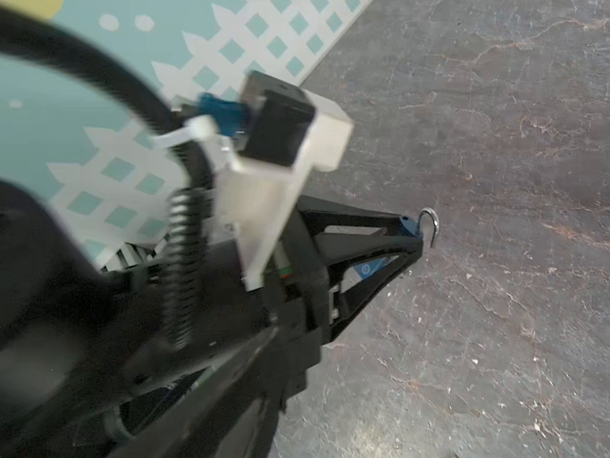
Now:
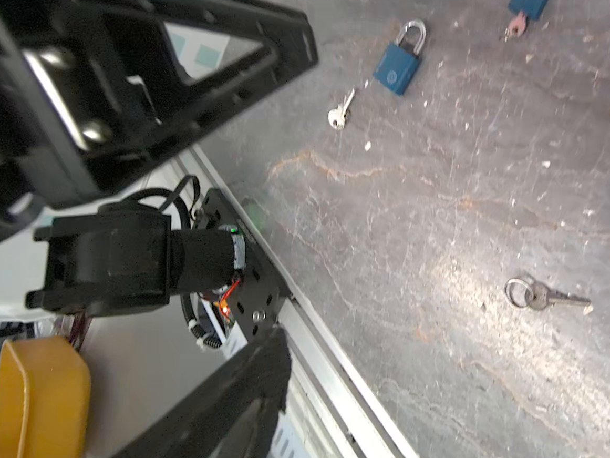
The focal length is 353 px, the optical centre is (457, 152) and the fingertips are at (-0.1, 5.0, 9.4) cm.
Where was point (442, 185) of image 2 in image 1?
[395, 368]
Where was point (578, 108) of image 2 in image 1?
[499, 321]
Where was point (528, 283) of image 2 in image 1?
out of view
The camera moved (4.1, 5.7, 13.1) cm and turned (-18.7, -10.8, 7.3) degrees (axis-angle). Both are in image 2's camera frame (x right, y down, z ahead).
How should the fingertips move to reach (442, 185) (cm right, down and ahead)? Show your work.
Match in image 1: (395, 368)
Lens distortion: small, but non-square pixels can throw off triangulation
Depth ≈ 28.6 cm
Right of the camera ≈ -1.2 cm
Down from the camera ≈ 2.5 cm
Offset = (right, down, depth) - fingertips = (-1.2, 2.5, 28.6) - (-0.1, 5.0, 9.4) = (-1.1, -2.5, 19.2) cm
Would the fingertips close on that exact spot? no
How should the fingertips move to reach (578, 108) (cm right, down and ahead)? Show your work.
Match in image 1: (499, 321)
Lens distortion: small, but non-square pixels can throw off triangulation
Depth ≈ 23.9 cm
Right of the camera ≈ 8.2 cm
Down from the camera ≈ -2.8 cm
Offset = (right, down, depth) - fingertips = (8.2, -2.8, 23.9) - (-0.1, 5.0, 9.4) = (8.3, -7.8, 14.5) cm
Would the fingertips close on that exact spot? no
